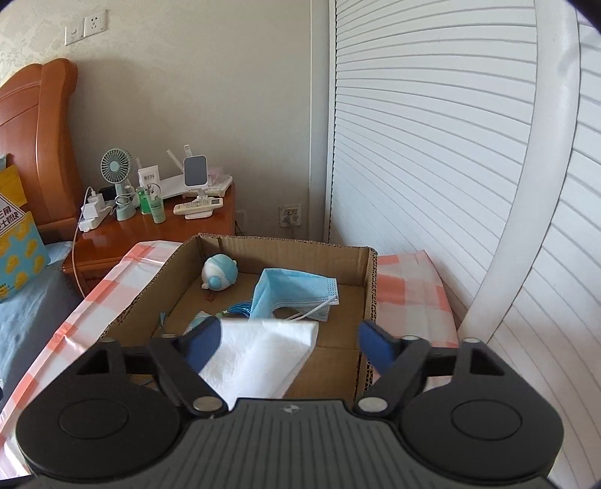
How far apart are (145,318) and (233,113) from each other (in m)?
0.756

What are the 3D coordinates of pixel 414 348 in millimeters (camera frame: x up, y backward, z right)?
(-32, -89, 44)

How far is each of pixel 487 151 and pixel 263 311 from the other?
337 millimetres

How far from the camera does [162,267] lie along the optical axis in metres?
0.325

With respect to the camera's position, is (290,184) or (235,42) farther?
(290,184)

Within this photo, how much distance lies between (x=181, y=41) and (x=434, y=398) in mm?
994

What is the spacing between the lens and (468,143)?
0.299m

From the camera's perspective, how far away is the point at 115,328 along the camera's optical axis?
0.795 ft

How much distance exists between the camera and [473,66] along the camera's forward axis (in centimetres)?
23.9

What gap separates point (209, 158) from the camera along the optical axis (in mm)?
889

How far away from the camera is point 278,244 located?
0.366 meters

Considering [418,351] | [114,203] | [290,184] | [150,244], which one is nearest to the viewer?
[418,351]

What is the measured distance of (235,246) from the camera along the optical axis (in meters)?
0.384

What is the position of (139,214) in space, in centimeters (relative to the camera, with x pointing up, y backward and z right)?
(12.8, -73.8, -44.8)

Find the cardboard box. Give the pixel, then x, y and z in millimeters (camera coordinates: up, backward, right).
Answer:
(361, 271), at (-18, -362, 94)

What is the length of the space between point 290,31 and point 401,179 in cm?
63.6

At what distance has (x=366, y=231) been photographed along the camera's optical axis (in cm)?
71.3

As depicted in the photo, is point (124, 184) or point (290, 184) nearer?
point (124, 184)
